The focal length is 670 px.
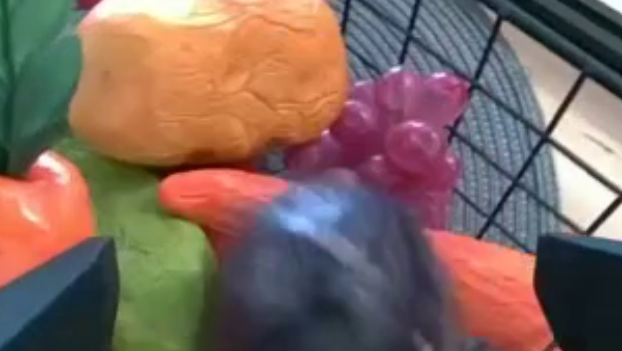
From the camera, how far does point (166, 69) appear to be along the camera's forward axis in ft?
0.59

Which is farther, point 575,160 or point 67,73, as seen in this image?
point 575,160

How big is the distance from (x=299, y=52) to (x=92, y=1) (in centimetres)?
9.7

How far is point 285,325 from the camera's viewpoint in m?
0.15

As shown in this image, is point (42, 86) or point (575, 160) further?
point (575, 160)

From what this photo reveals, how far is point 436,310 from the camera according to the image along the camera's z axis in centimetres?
16.3

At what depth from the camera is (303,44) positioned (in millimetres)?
201

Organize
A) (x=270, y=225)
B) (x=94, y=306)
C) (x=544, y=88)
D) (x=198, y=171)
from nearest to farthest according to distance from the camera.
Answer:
(x=94, y=306)
(x=270, y=225)
(x=198, y=171)
(x=544, y=88)

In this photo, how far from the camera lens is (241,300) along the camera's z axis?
160 mm

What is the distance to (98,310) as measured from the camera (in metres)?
0.09

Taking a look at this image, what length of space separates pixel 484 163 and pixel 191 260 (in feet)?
0.57

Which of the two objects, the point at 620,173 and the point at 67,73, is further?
the point at 620,173

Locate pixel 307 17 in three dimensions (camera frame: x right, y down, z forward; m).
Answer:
(-0.001, -0.048, 0.203)

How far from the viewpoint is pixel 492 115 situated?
1.041 ft

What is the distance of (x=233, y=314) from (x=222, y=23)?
3.11 inches

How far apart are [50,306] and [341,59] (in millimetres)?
152

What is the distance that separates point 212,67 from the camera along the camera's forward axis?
0.607ft

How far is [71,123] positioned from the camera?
7.36 inches

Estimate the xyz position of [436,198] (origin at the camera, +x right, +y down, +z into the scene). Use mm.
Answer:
(42, 7, 229)

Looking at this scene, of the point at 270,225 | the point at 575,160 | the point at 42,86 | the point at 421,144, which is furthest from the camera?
the point at 575,160

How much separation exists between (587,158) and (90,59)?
22.8cm

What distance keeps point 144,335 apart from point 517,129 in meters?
0.21

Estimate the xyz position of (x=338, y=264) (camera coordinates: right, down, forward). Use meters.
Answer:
(0.006, 0.020, 0.155)
